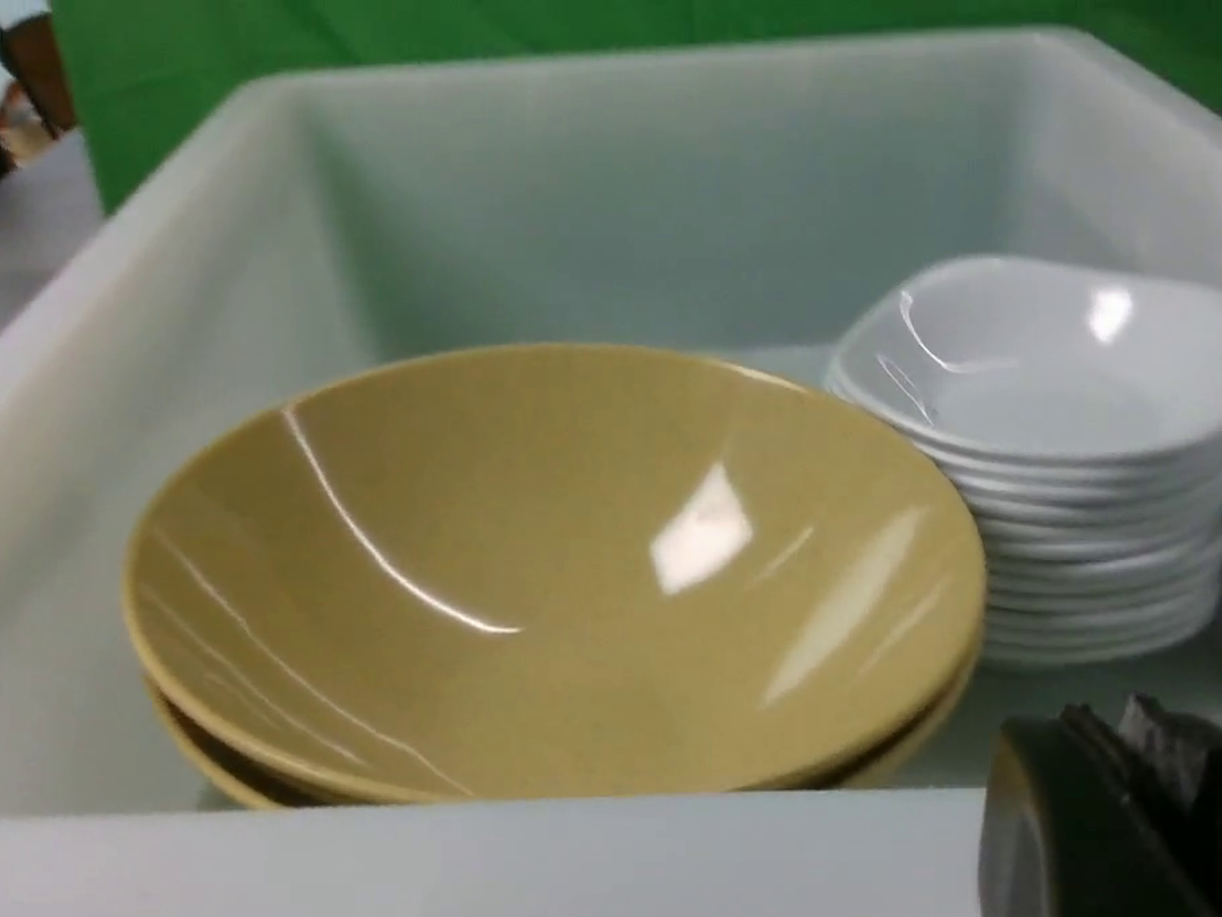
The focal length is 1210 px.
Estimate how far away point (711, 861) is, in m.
0.17
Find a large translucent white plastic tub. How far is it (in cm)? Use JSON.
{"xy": [678, 199], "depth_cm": 59.2}
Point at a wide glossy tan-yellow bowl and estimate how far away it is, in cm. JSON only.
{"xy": [553, 570], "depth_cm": 40.3}
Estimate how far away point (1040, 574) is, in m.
0.36
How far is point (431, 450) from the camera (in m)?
0.40
